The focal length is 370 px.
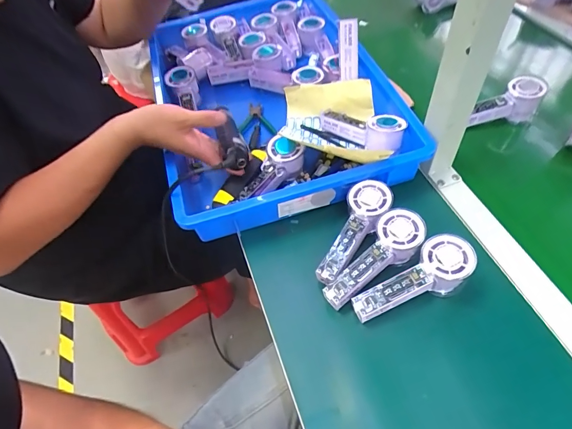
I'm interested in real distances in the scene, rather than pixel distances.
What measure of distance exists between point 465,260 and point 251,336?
0.967 meters

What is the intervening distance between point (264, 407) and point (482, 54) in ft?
1.845

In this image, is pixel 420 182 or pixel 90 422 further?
pixel 420 182

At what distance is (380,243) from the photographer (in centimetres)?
46.0

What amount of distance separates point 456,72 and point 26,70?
0.582 m

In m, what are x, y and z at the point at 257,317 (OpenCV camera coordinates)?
(-0.096, 0.352, 1.270)

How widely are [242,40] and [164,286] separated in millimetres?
549

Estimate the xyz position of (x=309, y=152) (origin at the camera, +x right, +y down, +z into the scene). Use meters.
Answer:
(0.036, -0.093, 0.560)

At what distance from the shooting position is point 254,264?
525mm

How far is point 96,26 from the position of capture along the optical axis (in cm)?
81.0

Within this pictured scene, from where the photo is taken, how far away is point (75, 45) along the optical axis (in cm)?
73.0

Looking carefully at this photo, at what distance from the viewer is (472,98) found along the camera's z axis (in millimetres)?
473

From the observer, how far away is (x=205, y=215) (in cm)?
48.0

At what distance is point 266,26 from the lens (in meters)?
0.812

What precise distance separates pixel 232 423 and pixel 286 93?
54.1 centimetres

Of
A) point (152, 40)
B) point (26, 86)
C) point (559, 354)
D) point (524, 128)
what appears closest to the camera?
point (559, 354)

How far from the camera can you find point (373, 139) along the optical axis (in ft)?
1.848

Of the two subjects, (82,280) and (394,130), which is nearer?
(394,130)

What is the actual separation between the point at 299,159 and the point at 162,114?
0.660 feet

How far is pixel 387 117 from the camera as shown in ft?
1.837

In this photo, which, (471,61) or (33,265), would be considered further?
(33,265)

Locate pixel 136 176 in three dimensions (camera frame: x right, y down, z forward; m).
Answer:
(-0.244, -0.061, 0.604)

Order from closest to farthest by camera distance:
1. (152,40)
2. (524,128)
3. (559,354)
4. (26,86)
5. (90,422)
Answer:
(90,422) < (559,354) < (26,86) < (524,128) < (152,40)
